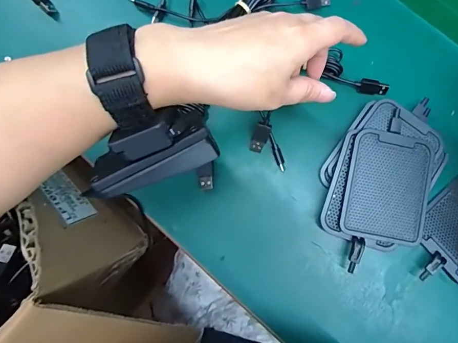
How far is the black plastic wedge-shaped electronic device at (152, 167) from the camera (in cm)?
21.0
